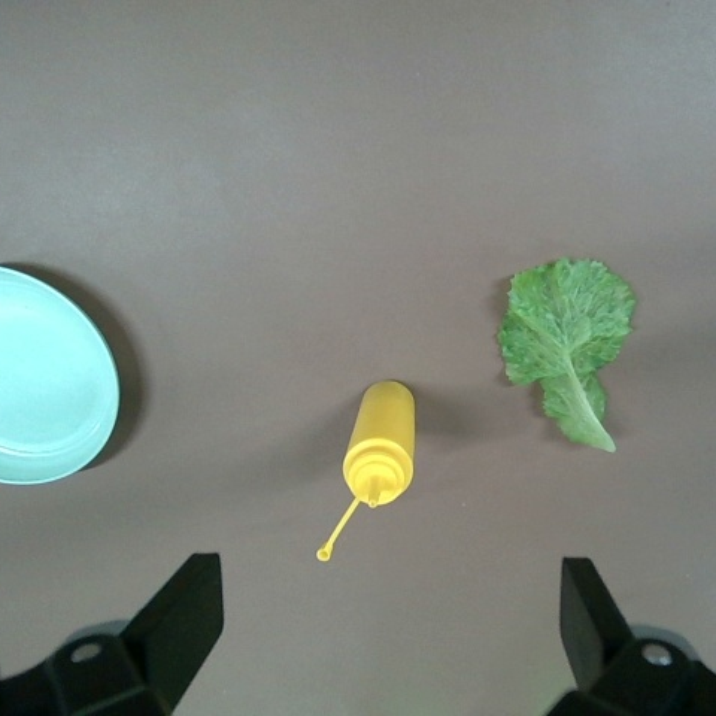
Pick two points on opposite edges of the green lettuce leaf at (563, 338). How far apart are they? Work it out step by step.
Real size ~ 13.8 cm
Endpoints: (552, 418), (575, 260)
Size in the image = sqrt((575 - 552)**2 + (418 - 260)**2) = 160 px
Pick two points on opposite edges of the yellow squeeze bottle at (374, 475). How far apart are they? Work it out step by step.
Real size ~ 4.5 cm
Endpoints: (343, 466), (408, 485)
Size in the image = sqrt((408 - 343)**2 + (485 - 466)**2) = 68 px
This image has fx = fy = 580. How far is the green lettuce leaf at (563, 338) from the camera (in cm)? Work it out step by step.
Depth = focal length * real size / size in the image = 580 * 13.8 / 160 = 50.0 cm
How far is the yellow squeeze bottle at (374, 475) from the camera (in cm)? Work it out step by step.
Depth = focal length * real size / size in the image = 580 * 4.5 / 68 = 38.4 cm
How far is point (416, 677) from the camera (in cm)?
61.7
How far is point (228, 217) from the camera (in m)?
0.478
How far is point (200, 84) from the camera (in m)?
0.450
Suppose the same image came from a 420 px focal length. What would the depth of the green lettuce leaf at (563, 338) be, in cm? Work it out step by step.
Depth = focal length * real size / size in the image = 420 * 13.8 / 160 = 36.2 cm
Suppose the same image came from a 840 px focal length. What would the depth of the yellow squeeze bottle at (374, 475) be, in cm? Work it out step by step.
Depth = focal length * real size / size in the image = 840 * 4.5 / 68 = 55.6 cm
